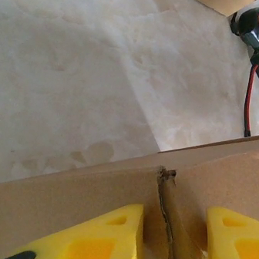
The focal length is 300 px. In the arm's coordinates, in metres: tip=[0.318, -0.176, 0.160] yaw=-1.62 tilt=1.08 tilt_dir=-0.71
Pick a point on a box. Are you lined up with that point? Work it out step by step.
Box: at (254, 179)
Spot straight below the gripper: (174, 221)
Error right in the picture ~ 0.045 m
Error up in the picture ~ 0.016 m
Picture right, in the arm's axes = (cos(yaw), sin(yaw)) = (cos(-1.62), sin(-1.62)) = (-0.049, -0.999)
Picture up, in the arm's axes = (-sin(yaw), cos(yaw)) = (0.999, -0.049)
Move = error right * picture right + error up * picture up = 0.045 * (-0.049, -0.999) + 0.016 * (0.999, -0.049) = (0.014, -0.046) m
Target = tip + move = (0.318, -0.176) + (0.014, -0.046) = (0.332, -0.222) m
Length of the move = sqrt(0.014**2 + (-0.046)**2) = 0.048 m
Lined up (within 0.02 m)? 0.048 >= 0.02, so no
